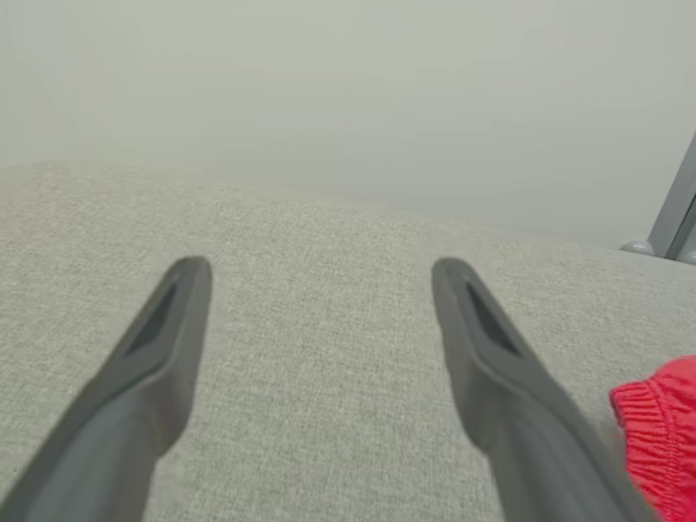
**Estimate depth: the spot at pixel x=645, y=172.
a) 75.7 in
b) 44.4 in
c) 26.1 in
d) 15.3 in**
c

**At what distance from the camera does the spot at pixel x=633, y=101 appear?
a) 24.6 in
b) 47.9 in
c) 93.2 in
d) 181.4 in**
a

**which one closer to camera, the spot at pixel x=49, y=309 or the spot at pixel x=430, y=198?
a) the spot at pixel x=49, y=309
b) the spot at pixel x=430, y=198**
a

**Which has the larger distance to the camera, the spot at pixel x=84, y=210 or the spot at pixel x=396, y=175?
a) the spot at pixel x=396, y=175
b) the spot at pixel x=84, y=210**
a

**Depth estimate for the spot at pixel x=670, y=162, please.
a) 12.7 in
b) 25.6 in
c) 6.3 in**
b

